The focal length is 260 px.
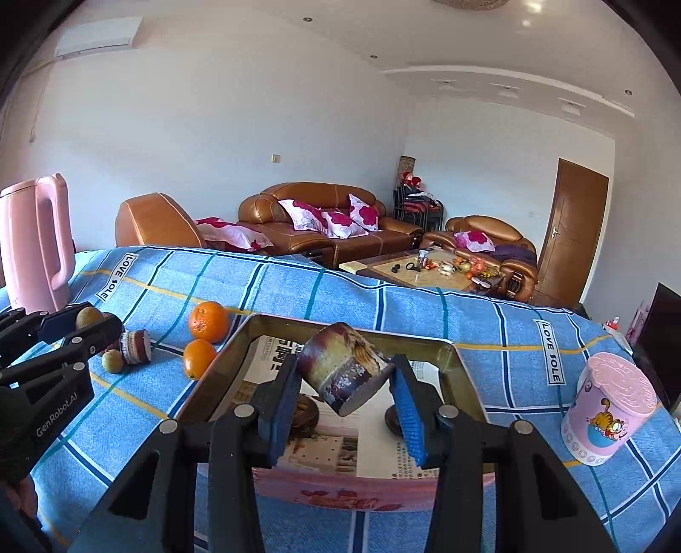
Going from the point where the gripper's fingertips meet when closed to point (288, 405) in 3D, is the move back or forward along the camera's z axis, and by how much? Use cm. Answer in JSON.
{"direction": "back", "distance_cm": 3.5}

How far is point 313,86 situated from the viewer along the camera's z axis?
233.1 cm

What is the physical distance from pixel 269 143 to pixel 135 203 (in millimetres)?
1807

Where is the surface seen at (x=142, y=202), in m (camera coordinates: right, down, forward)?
(-0.964, -0.434, 0.920)

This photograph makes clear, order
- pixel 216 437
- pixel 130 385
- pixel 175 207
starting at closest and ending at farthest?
pixel 216 437, pixel 130 385, pixel 175 207

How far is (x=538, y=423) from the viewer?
19.2 centimetres

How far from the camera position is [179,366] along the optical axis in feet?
0.706

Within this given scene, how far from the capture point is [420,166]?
397.0cm

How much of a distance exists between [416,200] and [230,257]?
3762 mm

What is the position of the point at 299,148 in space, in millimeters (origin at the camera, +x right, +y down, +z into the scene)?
(-499, -1626, 2600)

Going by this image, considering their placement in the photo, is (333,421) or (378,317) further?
(378,317)

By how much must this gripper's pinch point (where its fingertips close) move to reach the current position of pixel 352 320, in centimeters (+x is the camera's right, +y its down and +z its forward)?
(0.9, -0.6, 15.6)

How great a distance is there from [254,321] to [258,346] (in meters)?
0.028

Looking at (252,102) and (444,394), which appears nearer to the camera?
(444,394)

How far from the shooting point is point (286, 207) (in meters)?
2.260

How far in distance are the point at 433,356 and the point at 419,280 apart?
4.202 ft

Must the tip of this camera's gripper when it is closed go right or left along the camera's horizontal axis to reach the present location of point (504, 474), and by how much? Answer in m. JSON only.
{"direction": "right", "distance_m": 0.048}

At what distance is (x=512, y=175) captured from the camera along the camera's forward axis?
309.6cm

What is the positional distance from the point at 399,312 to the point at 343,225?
228.8cm

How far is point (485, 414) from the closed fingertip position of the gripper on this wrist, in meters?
0.114

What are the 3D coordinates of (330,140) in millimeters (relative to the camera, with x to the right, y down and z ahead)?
(-160, -1902, 2869)

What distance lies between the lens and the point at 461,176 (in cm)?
359.5

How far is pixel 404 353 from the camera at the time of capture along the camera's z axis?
25.1cm

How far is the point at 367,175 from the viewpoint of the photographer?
3.581 metres

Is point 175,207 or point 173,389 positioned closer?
point 173,389

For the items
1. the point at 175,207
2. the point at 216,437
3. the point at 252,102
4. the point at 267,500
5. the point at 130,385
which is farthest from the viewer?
the point at 252,102

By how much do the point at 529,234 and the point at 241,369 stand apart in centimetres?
424.4
